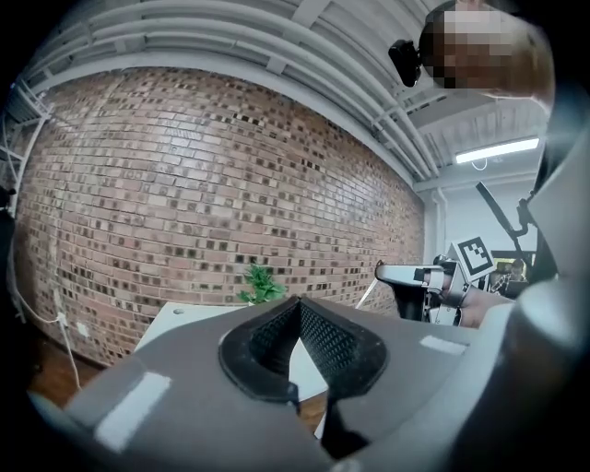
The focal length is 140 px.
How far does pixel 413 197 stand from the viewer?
2.03m

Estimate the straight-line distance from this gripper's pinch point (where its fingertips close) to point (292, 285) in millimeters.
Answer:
837

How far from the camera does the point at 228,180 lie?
0.71 metres

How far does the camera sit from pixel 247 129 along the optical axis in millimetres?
755

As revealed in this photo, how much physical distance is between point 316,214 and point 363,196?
621 mm

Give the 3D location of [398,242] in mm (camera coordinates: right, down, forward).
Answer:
(1389, 135, 1628)

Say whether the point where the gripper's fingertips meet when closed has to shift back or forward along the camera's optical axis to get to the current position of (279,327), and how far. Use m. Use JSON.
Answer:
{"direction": "back", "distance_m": 0.030}

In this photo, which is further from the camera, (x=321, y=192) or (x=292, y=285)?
(x=321, y=192)

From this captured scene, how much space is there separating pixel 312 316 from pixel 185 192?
834mm

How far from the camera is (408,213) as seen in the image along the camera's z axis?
1.86 m

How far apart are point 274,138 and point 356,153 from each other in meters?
0.88

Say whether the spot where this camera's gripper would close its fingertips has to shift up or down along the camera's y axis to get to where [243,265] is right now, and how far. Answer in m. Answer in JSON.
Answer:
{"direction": "down", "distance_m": 0.134}

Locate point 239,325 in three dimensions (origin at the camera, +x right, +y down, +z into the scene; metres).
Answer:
(-0.031, 0.051, 0.065)

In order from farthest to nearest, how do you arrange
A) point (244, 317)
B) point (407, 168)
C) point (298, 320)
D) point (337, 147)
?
point (407, 168), point (337, 147), point (298, 320), point (244, 317)

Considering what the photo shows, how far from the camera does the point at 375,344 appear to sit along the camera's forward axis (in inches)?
1.88

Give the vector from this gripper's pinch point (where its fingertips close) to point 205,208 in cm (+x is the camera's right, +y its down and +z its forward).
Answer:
(-49.0, -18.2, 54.7)

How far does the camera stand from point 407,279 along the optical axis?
165 mm

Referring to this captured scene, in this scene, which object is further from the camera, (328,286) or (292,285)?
(328,286)

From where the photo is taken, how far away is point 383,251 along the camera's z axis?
1426 millimetres

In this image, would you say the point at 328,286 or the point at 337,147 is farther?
the point at 337,147

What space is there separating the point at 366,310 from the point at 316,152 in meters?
1.60

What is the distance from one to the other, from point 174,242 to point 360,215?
1408 millimetres

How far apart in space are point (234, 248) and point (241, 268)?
12.1 centimetres

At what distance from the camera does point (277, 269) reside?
2.775ft

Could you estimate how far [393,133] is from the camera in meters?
1.23

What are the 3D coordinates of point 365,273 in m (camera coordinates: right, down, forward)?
(0.685, 0.399, 1.257)

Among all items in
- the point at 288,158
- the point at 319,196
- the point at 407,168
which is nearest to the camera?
the point at 288,158
